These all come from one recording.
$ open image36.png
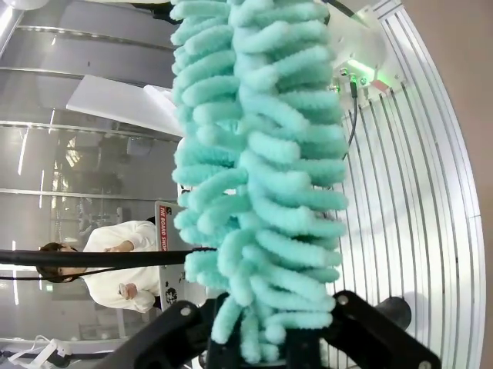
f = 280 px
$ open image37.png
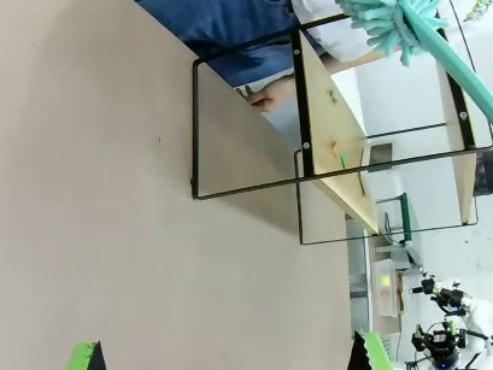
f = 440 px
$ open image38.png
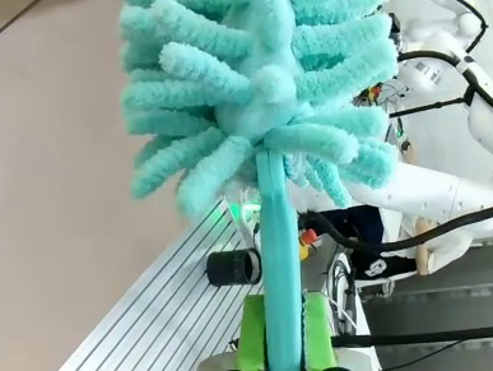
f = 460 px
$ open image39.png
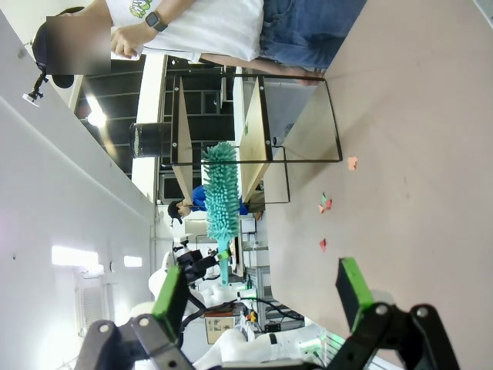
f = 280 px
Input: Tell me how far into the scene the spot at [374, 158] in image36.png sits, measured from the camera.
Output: About 54 cm.
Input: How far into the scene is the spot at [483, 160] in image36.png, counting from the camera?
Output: The spot at [483, 160] in image36.png sits about 25 cm away.
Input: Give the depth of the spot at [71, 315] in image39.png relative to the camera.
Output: The camera is 212 cm from the spot at [71, 315] in image39.png.
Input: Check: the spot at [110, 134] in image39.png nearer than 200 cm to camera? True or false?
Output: false
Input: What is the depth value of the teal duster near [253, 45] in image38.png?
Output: 13 cm from the camera.
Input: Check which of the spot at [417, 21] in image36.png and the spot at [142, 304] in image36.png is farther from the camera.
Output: The spot at [142, 304] in image36.png, I'd say.
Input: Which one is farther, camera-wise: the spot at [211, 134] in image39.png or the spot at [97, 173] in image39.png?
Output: That would be the spot at [211, 134] in image39.png.
